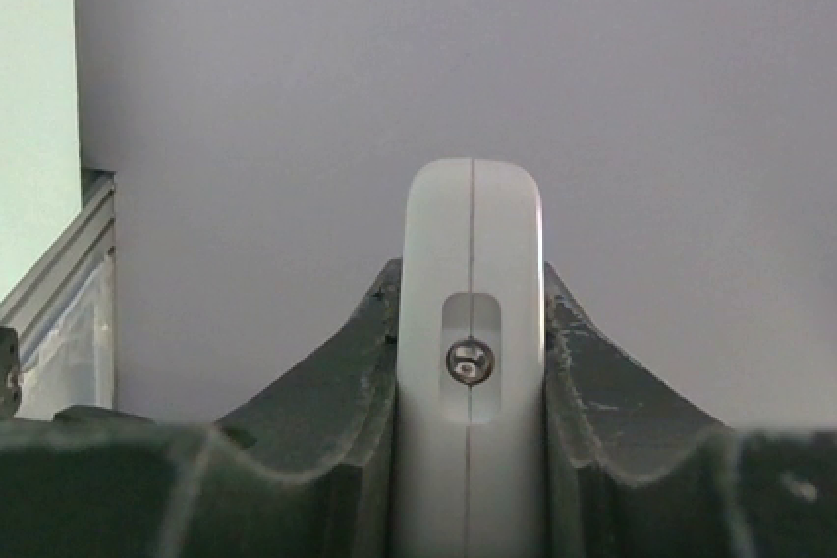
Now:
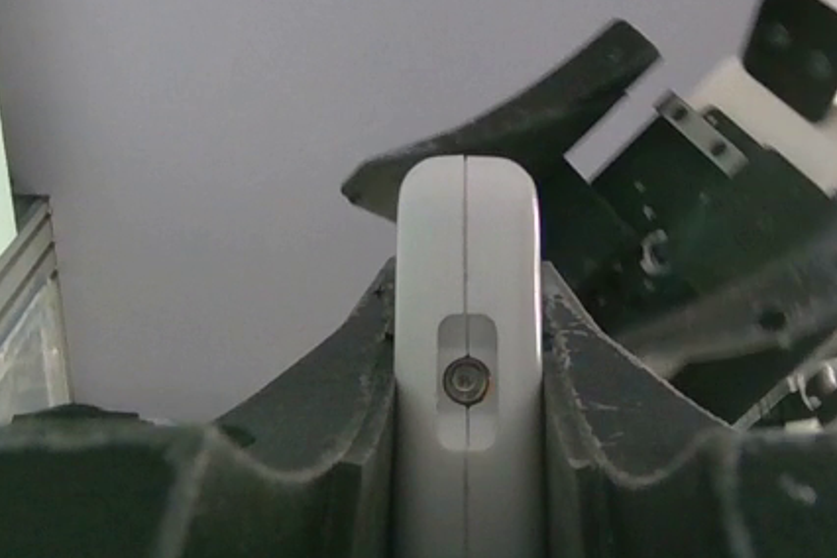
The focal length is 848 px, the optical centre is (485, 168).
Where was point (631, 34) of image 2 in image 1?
moved
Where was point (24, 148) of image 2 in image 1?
[95, 123]
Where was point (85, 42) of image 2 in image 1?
[166, 23]
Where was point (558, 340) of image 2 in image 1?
on the gripper
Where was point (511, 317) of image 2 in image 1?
moved
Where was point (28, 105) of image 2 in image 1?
[103, 80]
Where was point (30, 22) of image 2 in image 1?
out of view
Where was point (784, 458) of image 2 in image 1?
on the gripper
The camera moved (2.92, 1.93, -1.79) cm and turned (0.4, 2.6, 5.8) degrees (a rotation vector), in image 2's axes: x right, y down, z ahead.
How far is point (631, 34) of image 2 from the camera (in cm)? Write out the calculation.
In image 1: it moved, so can't triangulate
Estimated depth ≈ 29.5 cm
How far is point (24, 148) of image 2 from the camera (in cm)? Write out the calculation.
In image 1: (95, 123)
Lens distortion: small
Without the rotation = (95, 123) rotated by (-0.4, -2.6, -5.8) degrees = (45, 170)
Shift in y = 170 − 148 = 22 px
Pixels from centre = 170 − 168 = 2 px
Depth = (focal length × move down − pixels from centre × move ahead) ÷ shift = (848 × 1.93 − 2 × (-1.79)) ÷ 22 = (1636.64 − (-3.58)) ÷ 22 = 1640.22 ÷ 22 = 74.6 cm
